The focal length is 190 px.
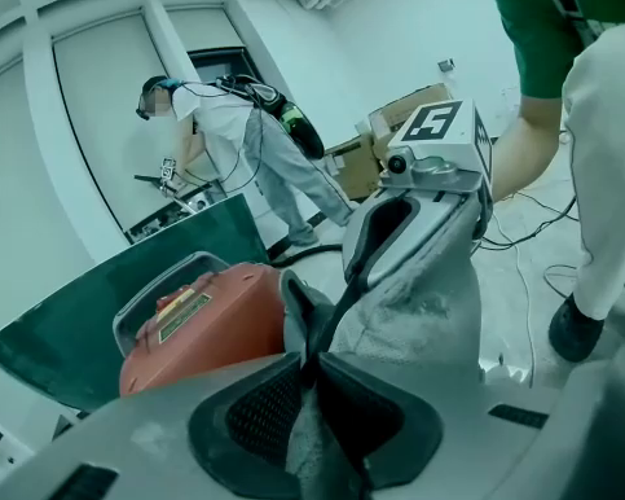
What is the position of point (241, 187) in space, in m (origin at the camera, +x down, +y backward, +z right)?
(-0.472, -1.384, -0.527)

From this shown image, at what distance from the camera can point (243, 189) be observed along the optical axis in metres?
1.36

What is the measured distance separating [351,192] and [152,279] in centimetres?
154.0

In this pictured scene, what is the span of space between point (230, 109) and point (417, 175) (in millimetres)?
1127

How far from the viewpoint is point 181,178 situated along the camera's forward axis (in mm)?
1190

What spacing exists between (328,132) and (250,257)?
1.62 meters

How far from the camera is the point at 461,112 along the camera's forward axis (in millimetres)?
130

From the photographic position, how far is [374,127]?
1248mm

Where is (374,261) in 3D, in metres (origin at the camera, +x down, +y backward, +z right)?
(0.008, -0.135, 0.044)

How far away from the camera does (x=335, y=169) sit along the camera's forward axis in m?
1.65

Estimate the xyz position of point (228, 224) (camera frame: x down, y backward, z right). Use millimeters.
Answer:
(-97, -701, -315)

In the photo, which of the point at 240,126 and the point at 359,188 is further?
the point at 359,188

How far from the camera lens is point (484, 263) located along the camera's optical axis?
583mm

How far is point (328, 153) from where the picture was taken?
5.321ft

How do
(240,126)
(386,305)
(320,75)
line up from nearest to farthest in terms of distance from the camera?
1. (386,305)
2. (240,126)
3. (320,75)

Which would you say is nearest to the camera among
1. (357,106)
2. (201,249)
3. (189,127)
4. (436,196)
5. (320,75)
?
(436,196)

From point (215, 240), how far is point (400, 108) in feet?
4.38

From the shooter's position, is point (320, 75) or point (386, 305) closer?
point (386, 305)

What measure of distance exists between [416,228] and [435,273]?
1.45 inches

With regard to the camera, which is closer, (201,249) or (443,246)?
(443,246)

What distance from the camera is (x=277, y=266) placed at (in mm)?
1296

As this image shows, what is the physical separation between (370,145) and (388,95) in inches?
55.89

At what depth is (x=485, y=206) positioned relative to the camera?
5.18 inches
